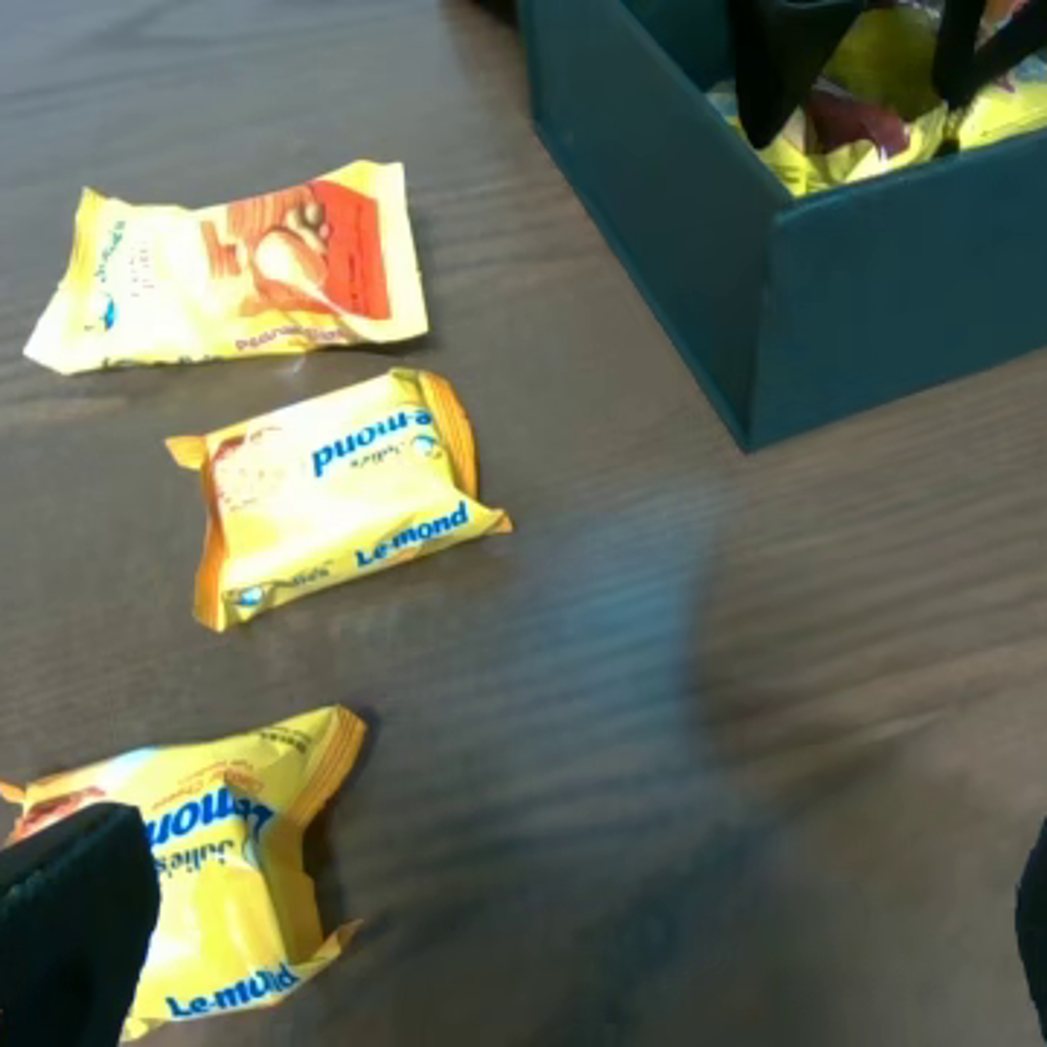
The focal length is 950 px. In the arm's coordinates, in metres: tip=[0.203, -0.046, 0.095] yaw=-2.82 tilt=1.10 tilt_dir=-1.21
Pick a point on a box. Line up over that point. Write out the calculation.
Box: at (847, 295)
Where the gripper would land: (616, 1036)
Offset right in the picture ≈ 0.059 m
Offset up in the picture ≈ 0.150 m
Picture right, in the arm's axes = (cos(yaw), sin(yaw)) = (cos(-2.82), sin(-2.82)) = (-0.949, -0.316)
Picture up, in the arm's axes = (-sin(yaw), cos(yaw)) = (0.316, -0.949)
Move = offset right × picture right + offset up × picture up = 0.059 × (-0.949, -0.316) + 0.150 × (0.316, -0.949) = (-0.009, -0.161) m
New position = tip + move = (0.203, -0.046) + (-0.009, -0.161) = (0.194, -0.207) m
Distance to move = √((-0.009)² + (-0.161)²) = 0.161 m
Lined up to begin with (within 0.02 m)? 0.161 ≥ 0.02, so no
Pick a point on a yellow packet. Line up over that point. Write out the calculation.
Yellow packet: at (271, 274)
Where the gripper would land: (616, 1036)
Offset right in the picture ≈ -0.097 m
Offset up in the picture ≈ 0.198 m
Picture right, in the arm's axes = (cos(yaw), sin(yaw)) = (cos(-2.82), sin(-2.82)) = (-0.949, -0.316)
Picture up, in the arm's axes = (-sin(yaw), cos(yaw)) = (0.316, -0.949)
Move = offset right × picture right + offset up × picture up = -0.097 × (-0.949, -0.316) + 0.198 × (0.316, -0.949) = (0.155, -0.157) m
New position = tip + move = (0.203, -0.046) + (0.155, -0.157) = (0.358, -0.203) m
Distance to move = √(0.155² + (-0.157)²) = 0.221 m
Lined up to begin with (within 0.02 m)? 0.221 ≥ 0.02, so no
